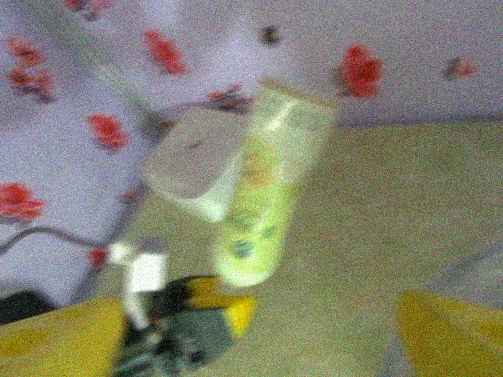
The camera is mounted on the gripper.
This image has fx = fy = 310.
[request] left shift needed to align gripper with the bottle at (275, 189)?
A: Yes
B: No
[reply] B
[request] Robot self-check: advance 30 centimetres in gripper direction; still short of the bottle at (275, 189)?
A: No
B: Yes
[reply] A
